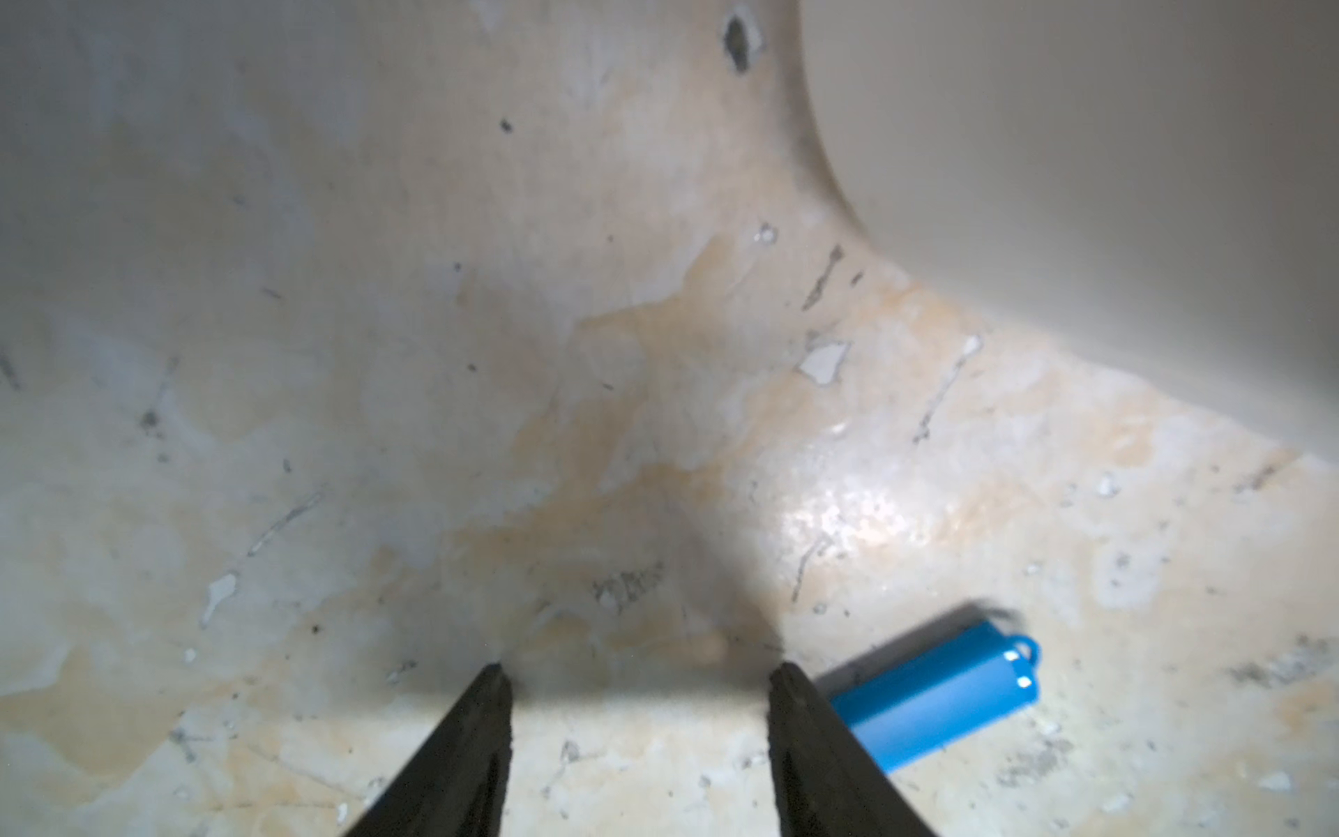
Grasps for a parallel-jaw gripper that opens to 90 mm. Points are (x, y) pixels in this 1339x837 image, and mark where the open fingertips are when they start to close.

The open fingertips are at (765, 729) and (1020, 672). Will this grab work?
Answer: No

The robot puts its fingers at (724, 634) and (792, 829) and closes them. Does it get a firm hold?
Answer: No

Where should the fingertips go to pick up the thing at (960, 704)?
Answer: [[904, 608], [967, 748]]

